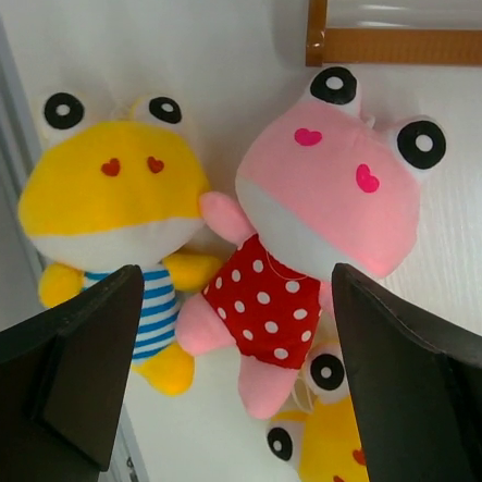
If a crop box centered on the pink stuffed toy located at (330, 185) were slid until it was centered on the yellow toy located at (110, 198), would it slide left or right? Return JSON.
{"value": "left"}
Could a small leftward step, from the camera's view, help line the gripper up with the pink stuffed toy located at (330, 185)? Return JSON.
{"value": "no"}
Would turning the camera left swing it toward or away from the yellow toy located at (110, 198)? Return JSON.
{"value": "toward"}
